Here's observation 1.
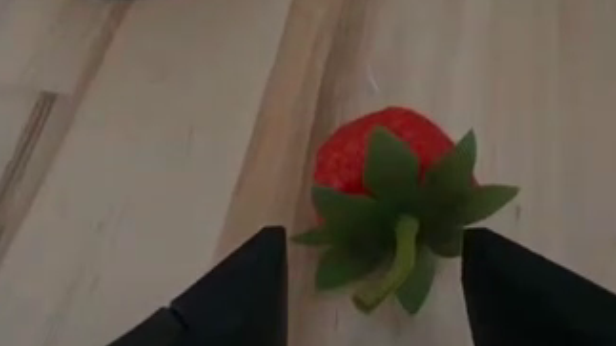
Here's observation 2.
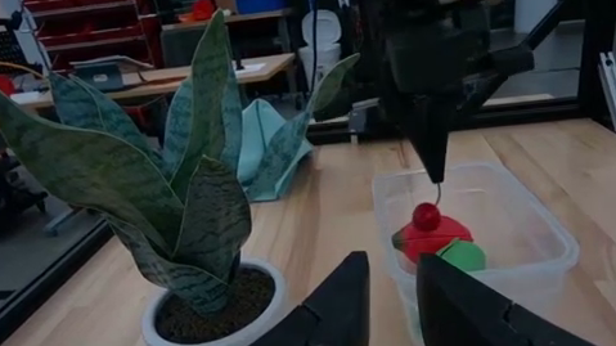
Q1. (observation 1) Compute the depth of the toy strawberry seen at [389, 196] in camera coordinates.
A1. 113 mm

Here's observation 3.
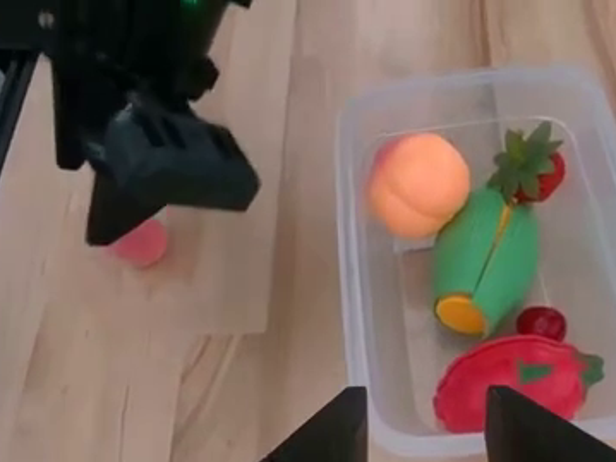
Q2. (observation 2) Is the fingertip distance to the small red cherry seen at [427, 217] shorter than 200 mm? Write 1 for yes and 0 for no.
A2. 0

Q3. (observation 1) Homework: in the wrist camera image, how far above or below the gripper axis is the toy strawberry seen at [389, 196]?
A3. 10 mm up

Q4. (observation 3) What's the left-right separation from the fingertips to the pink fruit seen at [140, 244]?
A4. 151 mm to the left

